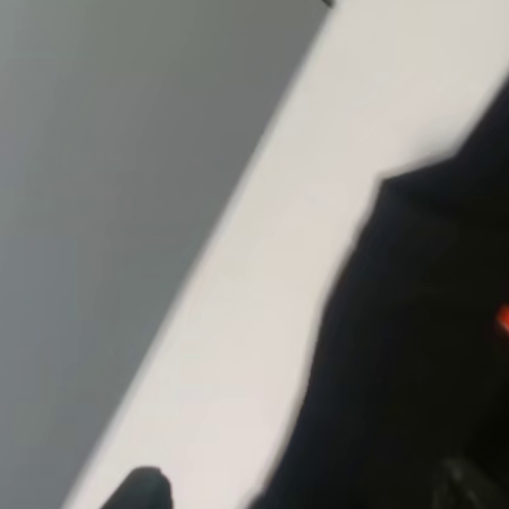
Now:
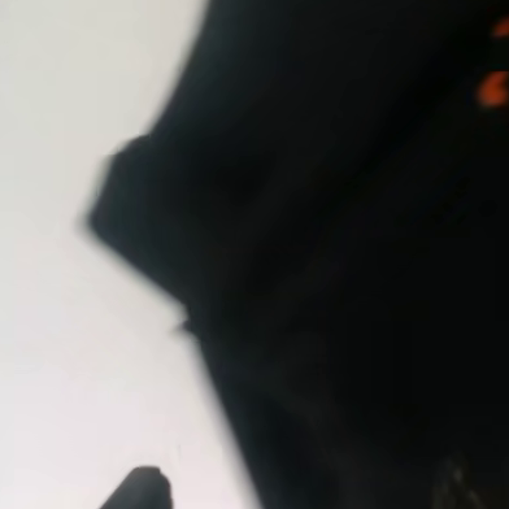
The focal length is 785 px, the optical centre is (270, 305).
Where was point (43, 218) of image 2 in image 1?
[257, 429]
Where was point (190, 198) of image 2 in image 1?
[381, 400]
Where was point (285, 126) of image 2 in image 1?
[457, 331]
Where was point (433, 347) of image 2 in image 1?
out of view
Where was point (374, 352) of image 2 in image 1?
out of view
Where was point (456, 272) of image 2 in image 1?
out of view
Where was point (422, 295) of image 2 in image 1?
out of view
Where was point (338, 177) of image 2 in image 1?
out of view
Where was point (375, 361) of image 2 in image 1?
out of view
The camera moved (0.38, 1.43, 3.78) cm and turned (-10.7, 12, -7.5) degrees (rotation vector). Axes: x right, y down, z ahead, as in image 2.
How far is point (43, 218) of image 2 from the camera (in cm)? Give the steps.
Same point in image 1: (257, 429)
Lens distortion: small
With the camera's turn undone = (257, 429) rotated by (10.7, -12, 7.5) degrees = (84, 269)
Parallax in y = 269 − 218 = 51 px
Pixels from centre = 269 − 305 = -36 px
Depth = (focal length × move down − pixels from centre × move ahead) / parallax = (785 × 1.43 − (-36) × 3.78) / 51 = (1122.55 − (-136.08)) / 51 = 1258.63 / 51 = 24.7 cm
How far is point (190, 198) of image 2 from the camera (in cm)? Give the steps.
Same point in image 1: (381, 400)
Lens distortion: small
With the camera's turn undone = (381, 400) rotated by (10.7, -12, 7.5) degrees = (212, 255)
Parallax in y = 255 − 198 = 57 px
Pixels from centre = 255 − 305 = -50 px
Depth = (focal length × move down − pixels from centre × move ahead) / parallax = (785 × 1.43 − (-50) × 3.78) / 57 = (1122.55 − (-189)) / 57 = 1311.55 / 57 = 23.0 cm
